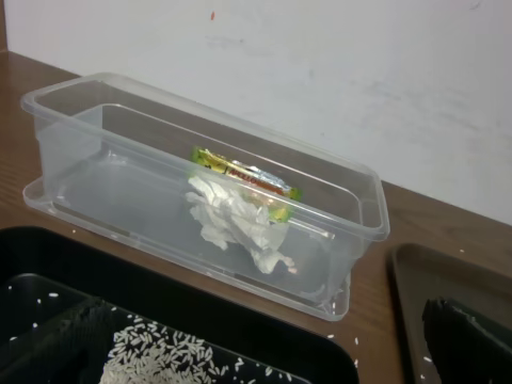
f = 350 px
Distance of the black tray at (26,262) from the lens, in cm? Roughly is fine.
26 cm
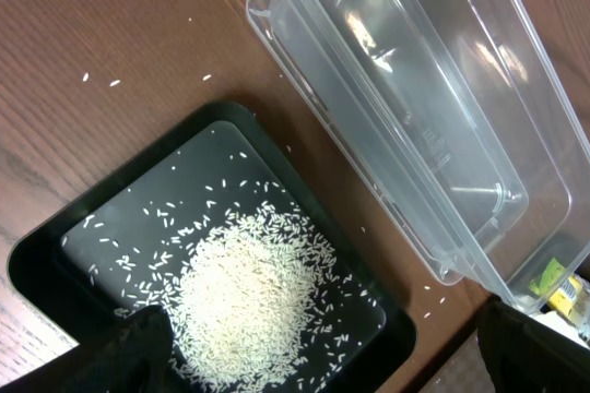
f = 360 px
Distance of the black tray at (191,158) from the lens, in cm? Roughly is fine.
28 cm
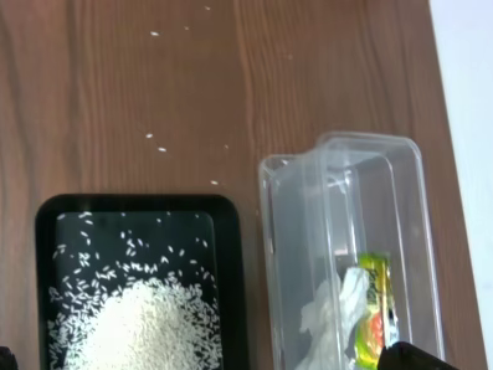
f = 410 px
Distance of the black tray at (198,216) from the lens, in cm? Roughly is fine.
42 cm
